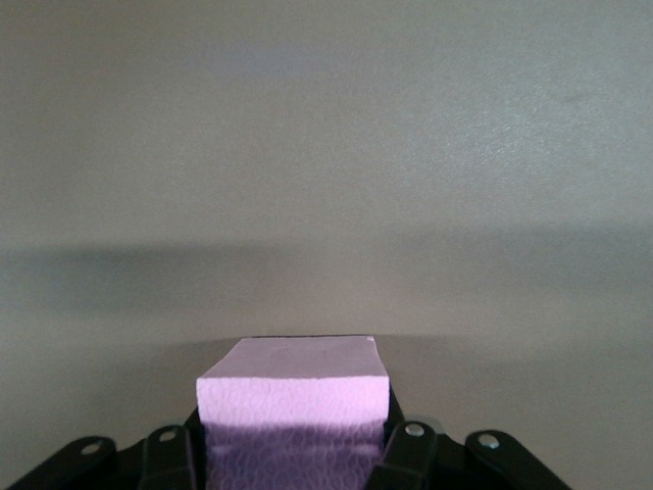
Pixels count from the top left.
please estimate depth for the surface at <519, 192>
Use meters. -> 0.174
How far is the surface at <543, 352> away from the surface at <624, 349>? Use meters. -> 0.038
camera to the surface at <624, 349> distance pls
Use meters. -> 0.182
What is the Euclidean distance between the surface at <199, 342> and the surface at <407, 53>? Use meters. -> 0.159
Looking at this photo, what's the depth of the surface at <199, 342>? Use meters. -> 0.183
